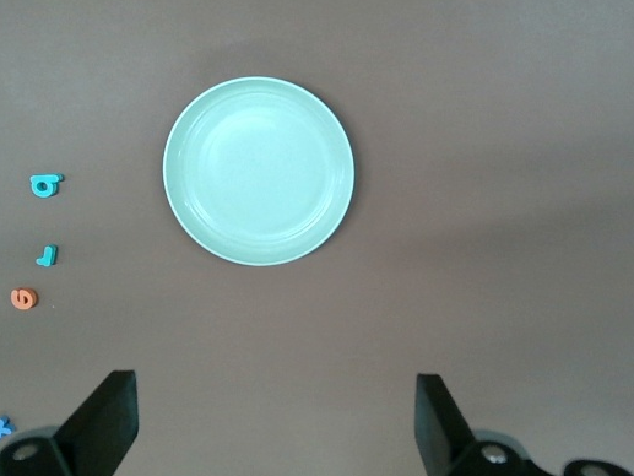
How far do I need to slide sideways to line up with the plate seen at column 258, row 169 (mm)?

44mm left

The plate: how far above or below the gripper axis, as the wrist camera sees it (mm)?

64mm up

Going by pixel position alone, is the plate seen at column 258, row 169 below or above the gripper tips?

Above

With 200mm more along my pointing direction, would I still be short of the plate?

Yep

